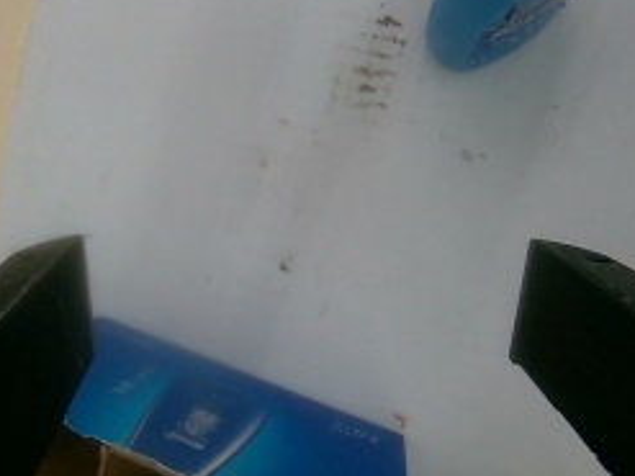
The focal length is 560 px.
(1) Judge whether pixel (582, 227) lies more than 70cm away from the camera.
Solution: No.
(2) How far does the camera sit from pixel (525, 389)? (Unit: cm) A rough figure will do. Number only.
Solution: 39
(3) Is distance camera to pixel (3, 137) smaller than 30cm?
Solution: No.
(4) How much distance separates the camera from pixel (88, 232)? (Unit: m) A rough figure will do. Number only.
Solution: 0.42
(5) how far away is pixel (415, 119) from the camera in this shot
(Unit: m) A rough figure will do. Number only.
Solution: 0.39
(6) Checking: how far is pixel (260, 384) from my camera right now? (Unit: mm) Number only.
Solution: 398
